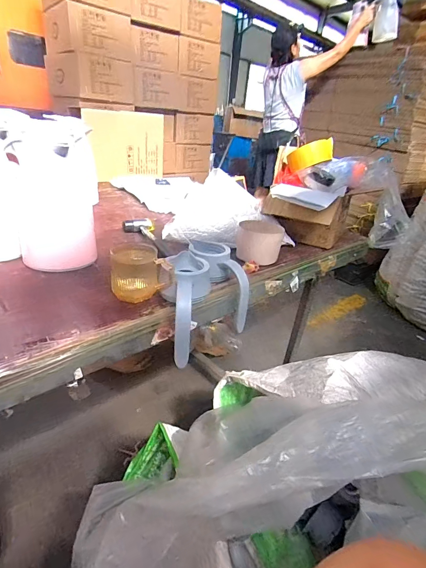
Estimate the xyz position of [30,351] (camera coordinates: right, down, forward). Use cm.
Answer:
(-23.6, 8.7, 42.3)

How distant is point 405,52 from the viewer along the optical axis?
2.004 m

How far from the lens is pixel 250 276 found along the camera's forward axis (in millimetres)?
702

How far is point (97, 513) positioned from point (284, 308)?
1354 millimetres

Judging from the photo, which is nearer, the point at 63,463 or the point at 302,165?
the point at 302,165

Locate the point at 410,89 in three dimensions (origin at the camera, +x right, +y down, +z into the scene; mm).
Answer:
(1218, -1198, 2011)

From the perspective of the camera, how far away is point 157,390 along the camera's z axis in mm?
1363

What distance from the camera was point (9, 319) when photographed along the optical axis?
19.03 inches

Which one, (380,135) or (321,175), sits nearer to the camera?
(321,175)

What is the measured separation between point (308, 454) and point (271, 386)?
1.149 ft

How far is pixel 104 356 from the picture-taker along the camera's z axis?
48.5cm

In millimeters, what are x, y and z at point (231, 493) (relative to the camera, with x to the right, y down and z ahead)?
(27, 308, 481)

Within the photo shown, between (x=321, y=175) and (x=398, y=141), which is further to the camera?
(x=398, y=141)

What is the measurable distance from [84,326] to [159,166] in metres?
2.050

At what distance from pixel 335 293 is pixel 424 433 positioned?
2.034 meters

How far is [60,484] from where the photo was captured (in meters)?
1.001

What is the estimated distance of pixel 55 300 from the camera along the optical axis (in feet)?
1.798

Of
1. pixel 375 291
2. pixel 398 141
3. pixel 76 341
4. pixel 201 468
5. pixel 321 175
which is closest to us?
pixel 76 341

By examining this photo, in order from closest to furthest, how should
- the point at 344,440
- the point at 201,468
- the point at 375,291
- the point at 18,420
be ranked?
the point at 344,440
the point at 201,468
the point at 18,420
the point at 375,291

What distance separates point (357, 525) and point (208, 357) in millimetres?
917

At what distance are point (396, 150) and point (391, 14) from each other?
0.844 meters

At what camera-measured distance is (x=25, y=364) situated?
0.410 m

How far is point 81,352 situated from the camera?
458 millimetres
